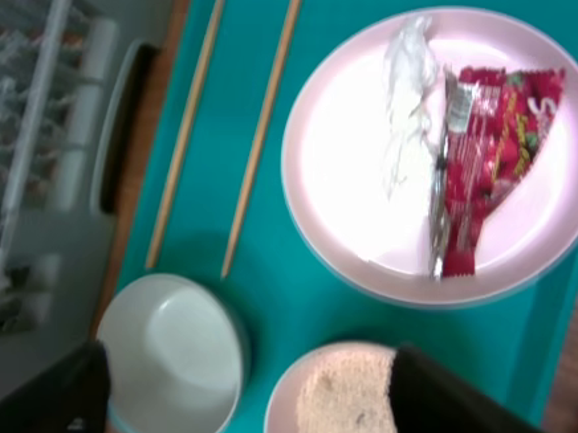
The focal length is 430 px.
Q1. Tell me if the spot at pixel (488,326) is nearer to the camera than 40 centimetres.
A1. yes

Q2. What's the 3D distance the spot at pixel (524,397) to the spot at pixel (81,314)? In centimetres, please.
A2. I get 33.1 centimetres.

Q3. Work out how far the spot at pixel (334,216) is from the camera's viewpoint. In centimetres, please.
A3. Roughly 30.7 centimetres.

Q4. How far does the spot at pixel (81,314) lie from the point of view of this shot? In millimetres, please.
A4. Looks like 359 millimetres.

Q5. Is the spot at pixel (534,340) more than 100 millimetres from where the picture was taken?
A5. yes

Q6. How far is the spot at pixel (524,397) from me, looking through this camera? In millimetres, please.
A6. Close to 267 millimetres.

